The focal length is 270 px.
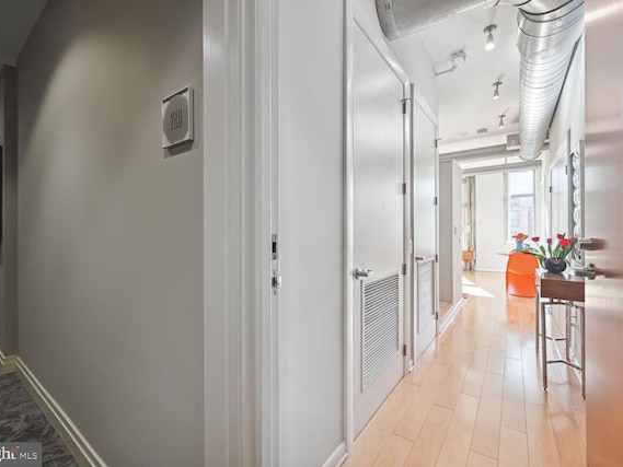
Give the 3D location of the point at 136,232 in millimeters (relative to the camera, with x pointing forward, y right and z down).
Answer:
(1155, -727, -4)

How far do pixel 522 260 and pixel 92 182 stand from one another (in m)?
5.89

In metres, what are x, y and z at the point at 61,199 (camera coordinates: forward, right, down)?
(1.72, -1.54, -0.21)

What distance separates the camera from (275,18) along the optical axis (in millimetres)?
855

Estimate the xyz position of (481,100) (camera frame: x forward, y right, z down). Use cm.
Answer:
(395, 247, -194)

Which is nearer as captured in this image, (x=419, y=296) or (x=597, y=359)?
(x=597, y=359)

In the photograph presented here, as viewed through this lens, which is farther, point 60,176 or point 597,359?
point 60,176

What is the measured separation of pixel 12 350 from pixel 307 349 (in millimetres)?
3036

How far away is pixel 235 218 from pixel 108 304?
100 cm

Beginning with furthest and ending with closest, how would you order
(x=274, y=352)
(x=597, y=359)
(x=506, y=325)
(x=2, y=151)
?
1. (x=506, y=325)
2. (x=2, y=151)
3. (x=597, y=359)
4. (x=274, y=352)

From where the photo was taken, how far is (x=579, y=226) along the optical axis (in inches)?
92.1

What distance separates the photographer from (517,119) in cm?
464

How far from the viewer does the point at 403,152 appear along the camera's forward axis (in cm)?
223

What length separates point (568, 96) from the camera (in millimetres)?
2773

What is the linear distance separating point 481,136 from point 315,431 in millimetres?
6096

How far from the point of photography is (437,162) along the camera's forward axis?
10.5ft

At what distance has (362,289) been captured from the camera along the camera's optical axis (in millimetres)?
1621

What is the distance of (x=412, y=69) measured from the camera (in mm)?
2461

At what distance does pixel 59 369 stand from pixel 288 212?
6.19 ft

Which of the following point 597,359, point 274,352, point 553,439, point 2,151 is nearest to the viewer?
point 274,352

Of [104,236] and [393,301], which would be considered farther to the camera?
[393,301]

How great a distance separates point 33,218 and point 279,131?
89.4 inches

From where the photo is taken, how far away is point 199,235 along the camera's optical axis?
2.90ft
